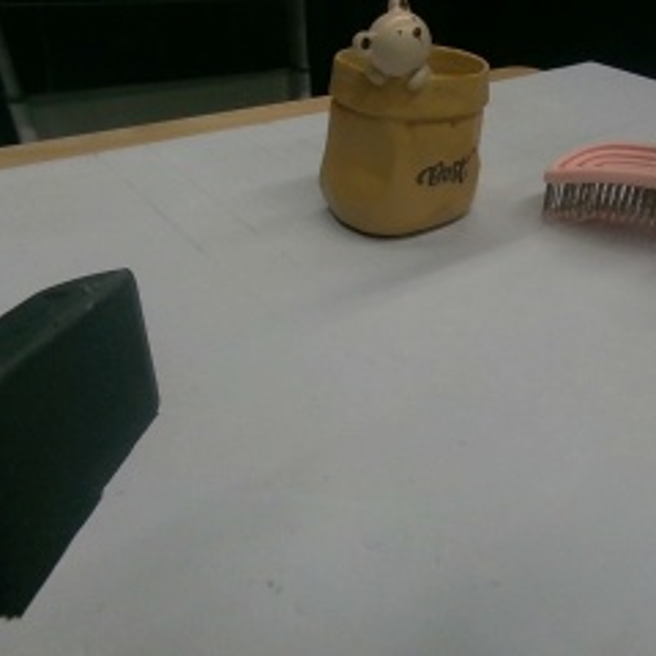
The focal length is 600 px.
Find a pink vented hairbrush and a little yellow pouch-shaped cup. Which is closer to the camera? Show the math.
Pink vented hairbrush: pixel (654, 187), depth ≈ 31.4 cm
Little yellow pouch-shaped cup: pixel (400, 159), depth ≈ 27.6 cm
Compare the depths: 27.6 < 31.4
Answer: little yellow pouch-shaped cup
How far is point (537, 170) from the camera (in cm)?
39.4
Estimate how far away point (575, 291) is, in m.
0.274
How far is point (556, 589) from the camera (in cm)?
15.4
